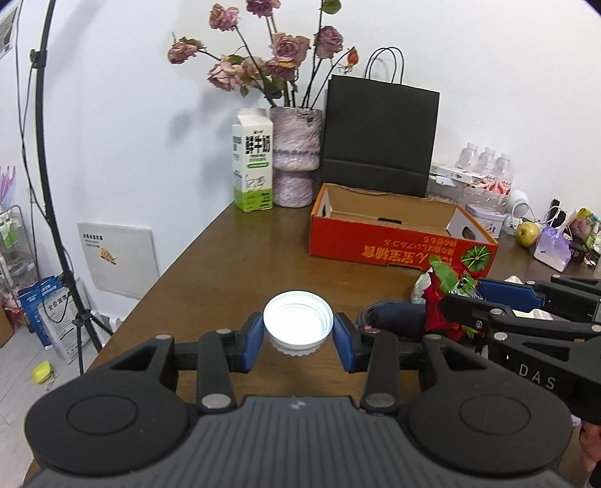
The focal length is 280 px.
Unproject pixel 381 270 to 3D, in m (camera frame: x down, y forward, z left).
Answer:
(0.032, 0.433, -0.132)

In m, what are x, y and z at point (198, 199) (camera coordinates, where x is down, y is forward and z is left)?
(-0.159, 0.816, 0.309)

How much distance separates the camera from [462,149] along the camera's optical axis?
2.135 feet

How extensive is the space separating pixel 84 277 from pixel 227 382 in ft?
4.59

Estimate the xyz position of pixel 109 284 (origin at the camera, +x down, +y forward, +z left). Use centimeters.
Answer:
(14.8, 102.4, 83.4)

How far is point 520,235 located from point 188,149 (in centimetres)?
96.9

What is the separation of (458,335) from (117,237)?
3.585 feet

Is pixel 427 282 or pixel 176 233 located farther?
pixel 176 233

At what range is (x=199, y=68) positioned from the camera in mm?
633

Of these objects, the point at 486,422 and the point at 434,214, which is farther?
the point at 434,214

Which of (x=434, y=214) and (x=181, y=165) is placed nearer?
(x=434, y=214)

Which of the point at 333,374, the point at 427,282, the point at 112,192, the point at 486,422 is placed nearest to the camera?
the point at 486,422

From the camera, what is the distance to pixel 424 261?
0.43 metres

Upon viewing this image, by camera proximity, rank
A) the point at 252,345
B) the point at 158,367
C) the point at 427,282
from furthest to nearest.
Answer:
the point at 427,282 > the point at 252,345 > the point at 158,367

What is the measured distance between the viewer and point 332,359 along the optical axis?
27.1 cm

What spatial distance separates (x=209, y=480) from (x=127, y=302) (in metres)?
1.28

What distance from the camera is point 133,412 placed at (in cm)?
4.8

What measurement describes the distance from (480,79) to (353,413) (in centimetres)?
86.5

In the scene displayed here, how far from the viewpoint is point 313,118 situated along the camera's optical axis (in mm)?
569

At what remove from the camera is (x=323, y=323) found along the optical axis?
15.2cm

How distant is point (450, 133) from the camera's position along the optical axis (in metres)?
0.64

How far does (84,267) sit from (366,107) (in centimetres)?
129.2

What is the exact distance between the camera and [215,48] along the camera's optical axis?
1.972 feet
